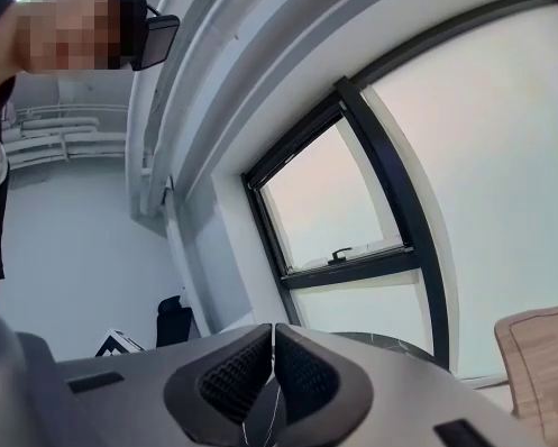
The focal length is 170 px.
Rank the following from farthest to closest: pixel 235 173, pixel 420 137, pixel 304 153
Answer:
pixel 235 173 > pixel 304 153 > pixel 420 137

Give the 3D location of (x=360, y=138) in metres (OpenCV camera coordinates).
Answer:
(0.381, -0.405, 0.728)

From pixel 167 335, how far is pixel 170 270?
0.71 metres

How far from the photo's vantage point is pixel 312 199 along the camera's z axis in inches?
40.70

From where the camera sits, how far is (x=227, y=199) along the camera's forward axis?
1183mm

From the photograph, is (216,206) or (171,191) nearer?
(216,206)

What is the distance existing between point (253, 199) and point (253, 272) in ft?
1.82

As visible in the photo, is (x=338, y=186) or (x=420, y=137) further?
(x=338, y=186)

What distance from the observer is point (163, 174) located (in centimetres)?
119.5

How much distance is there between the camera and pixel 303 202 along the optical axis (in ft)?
3.55

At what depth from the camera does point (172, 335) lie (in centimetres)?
120.7

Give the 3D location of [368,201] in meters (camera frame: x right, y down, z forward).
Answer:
(0.454, -0.118, 0.809)

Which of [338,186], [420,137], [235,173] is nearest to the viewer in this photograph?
[420,137]

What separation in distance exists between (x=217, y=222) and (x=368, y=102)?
117.5 cm

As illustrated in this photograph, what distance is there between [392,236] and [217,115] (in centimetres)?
120.8

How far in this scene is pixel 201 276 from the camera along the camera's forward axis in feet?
5.10

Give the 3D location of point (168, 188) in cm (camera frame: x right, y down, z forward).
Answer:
(-109.5, -37.8, 152.7)

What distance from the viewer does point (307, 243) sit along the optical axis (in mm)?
1097

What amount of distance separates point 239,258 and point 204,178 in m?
0.71

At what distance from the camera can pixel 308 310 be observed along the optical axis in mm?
1116

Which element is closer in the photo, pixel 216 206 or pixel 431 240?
pixel 431 240

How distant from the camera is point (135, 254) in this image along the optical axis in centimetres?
150.8

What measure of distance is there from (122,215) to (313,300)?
2.21 metres
